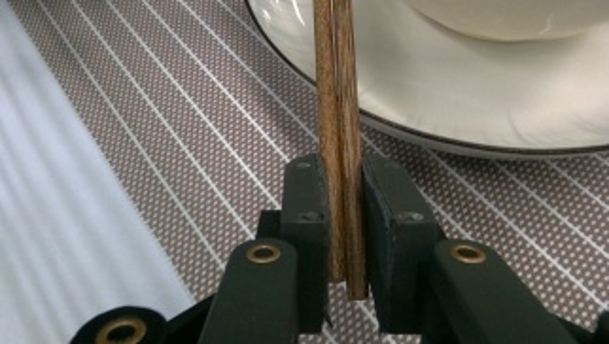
I'd like the distance from the camera to the spot at pixel (524, 87). In cm, please.
Answer: 13.7 centimetres
If you measured straight from the spot at pixel (63, 208) to the spot at pixel (252, 176) with a ruler, what would you get? In cm, please.
Answer: 6.9 centimetres
From the camera, how far is the spot at pixel (63, 208)? In cm, please.
Answer: 14.6 centimetres
